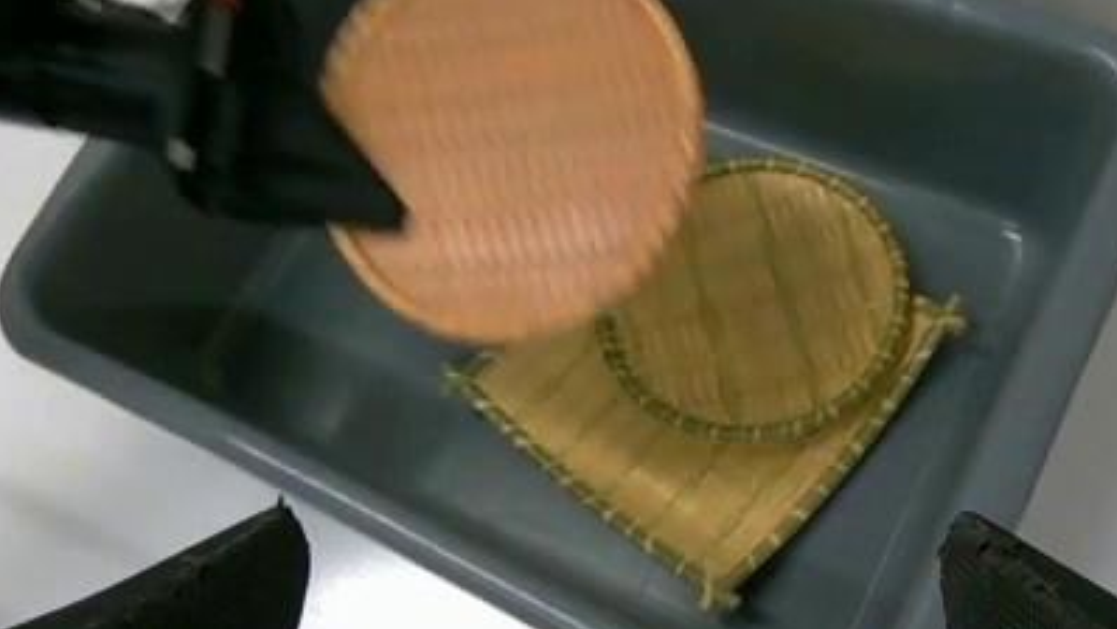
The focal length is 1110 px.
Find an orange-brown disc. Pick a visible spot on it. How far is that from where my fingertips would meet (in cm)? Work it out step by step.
Where the fingertips would meet: at (621, 532), depth: about 14.9 cm
Orange-brown disc: at (512, 77), depth: about 48.9 cm
Ahead = object depth - fingertip depth = 48.9 - 14.9 = 34.0 cm
Right of the fingertips: about -6.2 cm
Down from the fingertips: about -15.8 cm
Distance = sqrt(ahead^2 + right^2 + down^2) = sqrt(34.0^2 + (-6.2)^2 + (-15.8)^2) = 38.0 cm
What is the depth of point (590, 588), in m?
0.606
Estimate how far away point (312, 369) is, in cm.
68.7
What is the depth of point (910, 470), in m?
0.608
